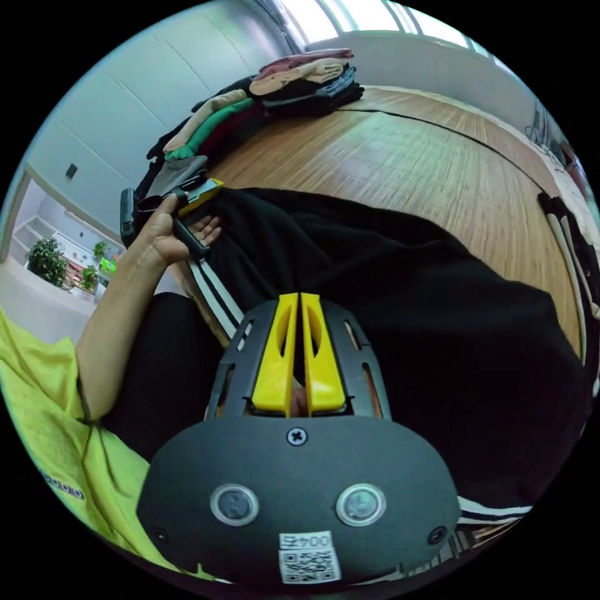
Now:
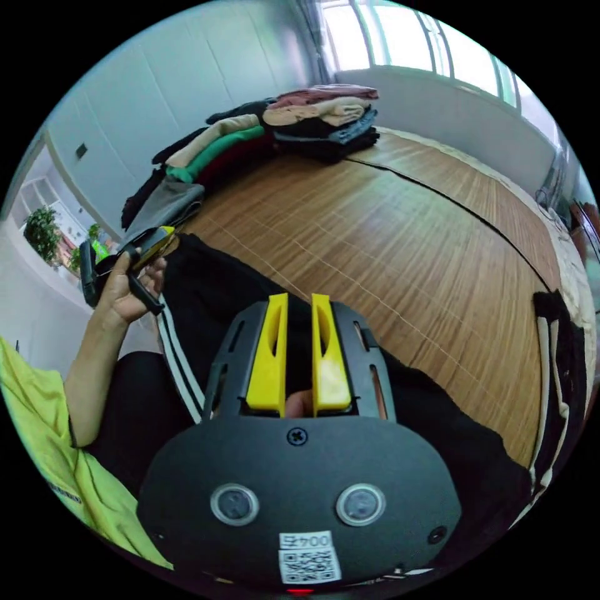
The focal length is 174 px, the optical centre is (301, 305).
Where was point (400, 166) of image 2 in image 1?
[389, 108]
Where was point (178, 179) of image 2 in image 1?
[179, 158]
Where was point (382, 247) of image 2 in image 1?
[386, 158]
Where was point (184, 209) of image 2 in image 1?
[192, 177]
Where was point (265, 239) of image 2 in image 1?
[277, 173]
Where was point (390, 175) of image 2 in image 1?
[381, 114]
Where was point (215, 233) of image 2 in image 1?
[226, 185]
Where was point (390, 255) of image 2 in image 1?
[395, 162]
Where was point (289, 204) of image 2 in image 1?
[292, 148]
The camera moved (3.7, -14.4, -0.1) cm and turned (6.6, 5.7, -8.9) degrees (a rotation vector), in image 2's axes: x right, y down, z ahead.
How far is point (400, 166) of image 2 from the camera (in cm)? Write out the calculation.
Match in image 1: (389, 108)
Lens distortion: too large to triangulate
Depth ≈ 51.4 cm
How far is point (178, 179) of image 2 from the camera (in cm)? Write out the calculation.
Match in image 1: (179, 158)
Lens distortion: too large to triangulate
Depth ≈ 54.6 cm
